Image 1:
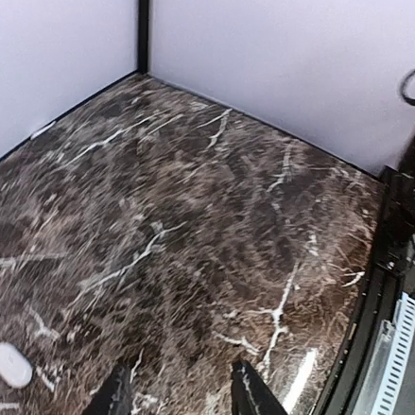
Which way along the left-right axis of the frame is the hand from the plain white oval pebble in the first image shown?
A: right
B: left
A

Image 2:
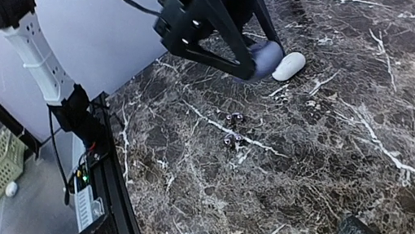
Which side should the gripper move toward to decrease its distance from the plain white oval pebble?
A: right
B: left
A

